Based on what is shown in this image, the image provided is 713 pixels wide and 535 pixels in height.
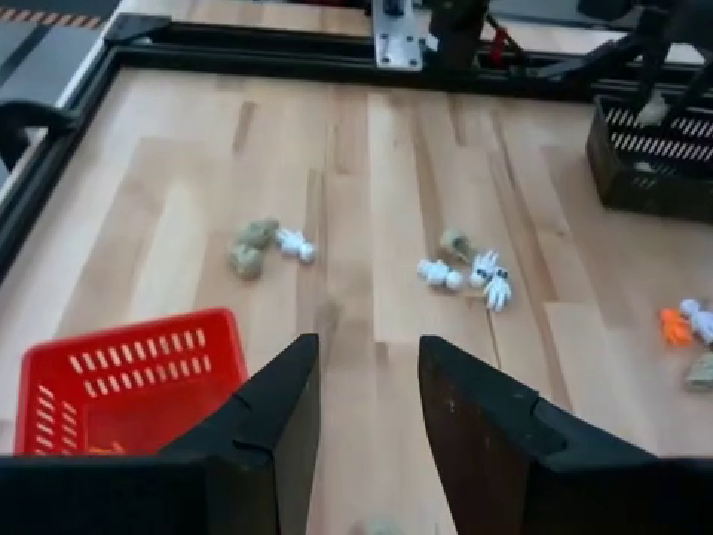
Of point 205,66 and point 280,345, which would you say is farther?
point 205,66

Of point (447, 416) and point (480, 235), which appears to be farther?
point (480, 235)

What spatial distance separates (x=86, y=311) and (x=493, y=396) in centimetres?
32.6

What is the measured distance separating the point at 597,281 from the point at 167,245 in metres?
0.34

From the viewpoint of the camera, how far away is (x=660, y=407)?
332 millimetres

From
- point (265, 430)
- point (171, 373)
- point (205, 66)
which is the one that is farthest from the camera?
point (205, 66)

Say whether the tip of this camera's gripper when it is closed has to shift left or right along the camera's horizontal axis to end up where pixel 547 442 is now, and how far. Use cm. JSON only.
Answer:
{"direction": "right", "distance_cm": 2.1}

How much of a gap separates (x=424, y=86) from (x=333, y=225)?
0.23 m

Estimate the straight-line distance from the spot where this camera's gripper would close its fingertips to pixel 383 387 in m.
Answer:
0.22

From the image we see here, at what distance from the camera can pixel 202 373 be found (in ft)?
0.97

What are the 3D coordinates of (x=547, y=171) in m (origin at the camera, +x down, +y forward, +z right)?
(-0.092, 0.475, 0.183)

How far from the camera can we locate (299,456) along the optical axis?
0.238 feet

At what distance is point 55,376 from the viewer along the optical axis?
0.26 m

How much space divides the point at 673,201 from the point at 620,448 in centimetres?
44.8

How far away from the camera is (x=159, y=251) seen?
36.3 cm

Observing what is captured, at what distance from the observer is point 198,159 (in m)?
0.43

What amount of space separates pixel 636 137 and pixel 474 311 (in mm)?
280

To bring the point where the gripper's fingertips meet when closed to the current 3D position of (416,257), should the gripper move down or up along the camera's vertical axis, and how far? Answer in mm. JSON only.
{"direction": "up", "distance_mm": 28}

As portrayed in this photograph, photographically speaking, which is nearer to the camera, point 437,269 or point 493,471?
point 493,471

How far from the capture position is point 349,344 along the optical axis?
33.4cm

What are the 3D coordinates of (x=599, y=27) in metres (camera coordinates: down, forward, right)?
(-0.324, 0.668, 0.327)

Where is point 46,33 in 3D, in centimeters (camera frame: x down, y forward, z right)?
(-103.9, 204.5, -137.4)

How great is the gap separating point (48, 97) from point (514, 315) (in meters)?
2.04

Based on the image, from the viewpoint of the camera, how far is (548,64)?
1.878ft

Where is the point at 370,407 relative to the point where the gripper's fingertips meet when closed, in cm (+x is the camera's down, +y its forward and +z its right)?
(7.0, 19.8, 0.5)

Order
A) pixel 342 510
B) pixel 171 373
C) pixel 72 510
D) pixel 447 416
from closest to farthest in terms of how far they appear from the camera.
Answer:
pixel 72 510 < pixel 447 416 < pixel 342 510 < pixel 171 373

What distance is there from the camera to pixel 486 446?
0.237 ft
